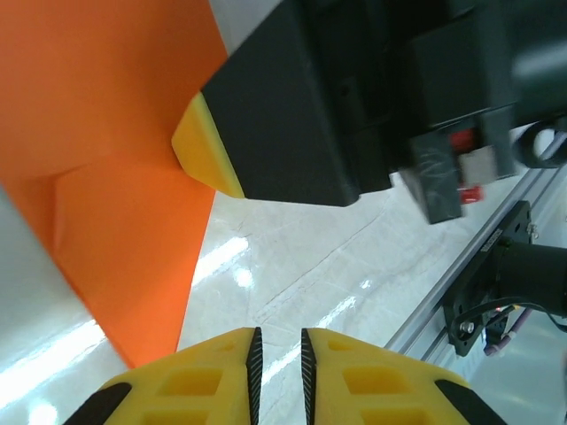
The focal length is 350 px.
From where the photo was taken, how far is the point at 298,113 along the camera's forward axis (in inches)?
3.78

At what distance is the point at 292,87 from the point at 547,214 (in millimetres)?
537

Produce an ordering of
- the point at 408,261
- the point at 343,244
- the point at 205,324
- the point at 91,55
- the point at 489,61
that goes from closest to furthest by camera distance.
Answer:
the point at 489,61, the point at 91,55, the point at 205,324, the point at 343,244, the point at 408,261

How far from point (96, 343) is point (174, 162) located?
73mm

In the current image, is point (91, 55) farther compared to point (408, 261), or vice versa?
point (408, 261)

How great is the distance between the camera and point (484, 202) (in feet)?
1.119

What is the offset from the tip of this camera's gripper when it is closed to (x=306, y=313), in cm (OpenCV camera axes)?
(1.5, 2.1, 10.2)

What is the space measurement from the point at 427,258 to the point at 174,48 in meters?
0.236

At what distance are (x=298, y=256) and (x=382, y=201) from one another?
79 mm

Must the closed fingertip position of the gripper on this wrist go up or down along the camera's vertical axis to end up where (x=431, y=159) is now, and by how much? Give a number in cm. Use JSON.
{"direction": "up", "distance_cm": 4.8}

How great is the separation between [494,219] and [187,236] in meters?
0.343

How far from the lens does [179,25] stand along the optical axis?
0.134 metres

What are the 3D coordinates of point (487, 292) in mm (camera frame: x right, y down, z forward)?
(204, 77, 337)

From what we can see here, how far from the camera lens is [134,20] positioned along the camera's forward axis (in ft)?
0.406

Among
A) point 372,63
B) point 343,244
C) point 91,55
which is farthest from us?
point 343,244

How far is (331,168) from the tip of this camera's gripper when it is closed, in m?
0.051

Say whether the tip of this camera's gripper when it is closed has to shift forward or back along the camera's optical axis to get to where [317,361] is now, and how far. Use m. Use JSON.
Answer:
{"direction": "back", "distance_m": 0.023}

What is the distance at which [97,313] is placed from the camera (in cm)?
12.5

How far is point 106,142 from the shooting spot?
12.2 cm

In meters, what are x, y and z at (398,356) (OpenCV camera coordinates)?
(0.025, 0.029, 0.071)

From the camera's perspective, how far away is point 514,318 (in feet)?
1.374

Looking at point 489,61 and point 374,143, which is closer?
point 489,61

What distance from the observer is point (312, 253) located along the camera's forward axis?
19.3 cm

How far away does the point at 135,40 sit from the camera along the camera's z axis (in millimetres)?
124

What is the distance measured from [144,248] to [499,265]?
333 mm

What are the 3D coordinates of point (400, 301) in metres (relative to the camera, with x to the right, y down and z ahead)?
(0.091, 0.065, 0.257)

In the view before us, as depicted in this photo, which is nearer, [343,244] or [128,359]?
[128,359]
